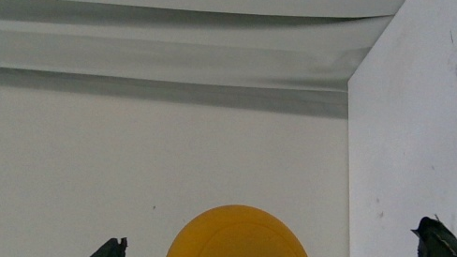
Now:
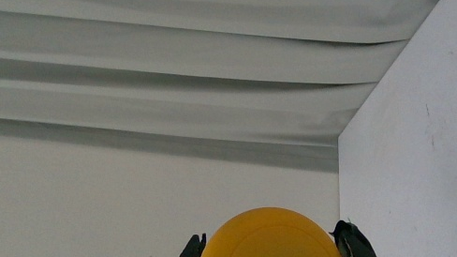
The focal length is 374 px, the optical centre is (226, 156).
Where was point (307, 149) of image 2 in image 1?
[315, 94]
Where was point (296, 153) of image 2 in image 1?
[304, 98]
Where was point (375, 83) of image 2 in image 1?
[393, 15]
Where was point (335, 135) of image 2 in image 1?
[346, 78]
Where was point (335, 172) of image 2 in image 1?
[345, 117]
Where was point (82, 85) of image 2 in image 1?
[74, 25]
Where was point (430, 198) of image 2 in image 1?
[451, 133]
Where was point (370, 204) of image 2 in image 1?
[382, 148]
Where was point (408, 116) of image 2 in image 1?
[428, 47]
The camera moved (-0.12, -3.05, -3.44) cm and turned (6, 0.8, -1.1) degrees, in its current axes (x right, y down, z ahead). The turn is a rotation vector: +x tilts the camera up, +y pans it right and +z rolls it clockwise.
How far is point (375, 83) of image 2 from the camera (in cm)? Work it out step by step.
Same point in image 1: (393, 15)
Lens distortion: small
Without the rotation = (393, 15) rotated by (-6, -0.8, 1.1) degrees = (384, 62)
Parallax in y = 62 − 83 = -21 px
Pixels from centre = 62 − 156 = -94 px
Depth = (focal length × move down − pixels from centre × move ahead) ÷ parallax = (374 × (-3.05) − (-94) × (-3.44)) ÷ (-21) = (-1140.7 − 323.36) ÷ (-21) = -1464.06 ÷ (-21) = 69.7 cm
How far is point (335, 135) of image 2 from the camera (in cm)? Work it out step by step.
Same point in image 1: (346, 78)
Lens distortion: small
Without the rotation = (346, 78) rotated by (-6, -0.8, 1.1) degrees = (340, 121)
Parallax in y = 121 − 135 = -14 px
Pixels from centre = 121 − 156 = -35 px
Depth = (focal length × move down − pixels from centre × move ahead) ÷ parallax = (374 × (-3.05) − (-35) × (-3.44)) ÷ (-14) = (-1140.7 − 120.4) ÷ (-14) = -1261.1 ÷ (-14) = 90.1 cm
